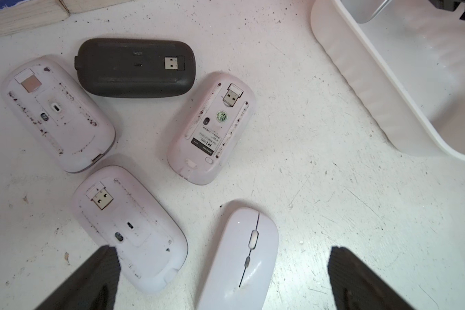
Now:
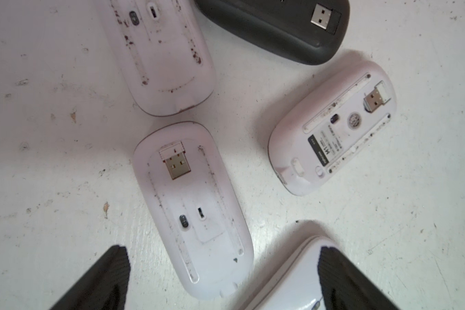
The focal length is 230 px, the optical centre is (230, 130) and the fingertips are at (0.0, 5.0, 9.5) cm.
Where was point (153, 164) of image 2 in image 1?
[84, 204]
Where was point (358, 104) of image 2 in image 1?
[220, 105]
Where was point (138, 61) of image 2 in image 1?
[53, 141]
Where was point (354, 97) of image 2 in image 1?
[215, 101]
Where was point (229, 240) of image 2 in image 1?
[157, 237]
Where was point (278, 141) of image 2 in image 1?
[171, 153]
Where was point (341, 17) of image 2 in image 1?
[185, 58]
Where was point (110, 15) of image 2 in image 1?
[28, 121]
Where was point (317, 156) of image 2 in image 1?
[203, 151]
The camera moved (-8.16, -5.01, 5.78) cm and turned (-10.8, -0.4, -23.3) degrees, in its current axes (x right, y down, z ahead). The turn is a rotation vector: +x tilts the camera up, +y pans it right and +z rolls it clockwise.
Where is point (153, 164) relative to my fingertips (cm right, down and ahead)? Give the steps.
In image 1: (84, 204)
Lens distortion: small
Without the rotation = (84, 204) rotated by (10.8, 0.4, 23.3) degrees = (80, 98)
Shift in x = 80 - 153 = -73 px
Pixels from centre = 80 - 230 = -150 px
Depth = (focal length * move right - pixels from centre * move ahead) / shift = (230 * (-8.16) - (-150) * 5.78) / (-73) = (-1876.8 - (-867)) / (-73) = -1009.8 / (-73) = 13.8 cm
Right of the camera = (x - centre x) * depth / focal length = (153 - 230) * 13.8 / 230 = -4.6 cm
Down from the camera = (y - centre y) * depth / focal length = (164 - 130) * 13.8 / 230 = 2.0 cm
Offset = (right, down, depth) - fingertips = (-4.6, 2.0, 13.8) - (0.0, 5.0, 9.5) = (-4.6, -3.0, 4.3) cm
If I closed now, would that point be between the fingertips? no
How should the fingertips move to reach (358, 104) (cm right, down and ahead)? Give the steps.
In image 1: (220, 105)
Lens distortion: small
Without the rotation = (220, 105) rotated by (10.8, 0.4, 23.3) degrees = (241, 59)
Shift in x = 241 - 358 = -117 px
Pixels from centre = 241 - 230 = 11 px
Depth = (focal length * move right - pixels from centre * move ahead) / shift = (230 * (-8.16) - 11 * 5.78) / (-117) = (-1876.8 - 63.58) / (-117) = -1940.38 / (-117) = 16.6 cm
Right of the camera ≈ 9.2 cm
Down from the camera ≈ -1.7 cm
Offset = (right, down, depth) - fingertips = (9.2, -1.7, 16.6) - (0.0, 5.0, 9.5) = (9.2, -6.7, 7.1) cm
If I closed now, would that point be between the fingertips? no
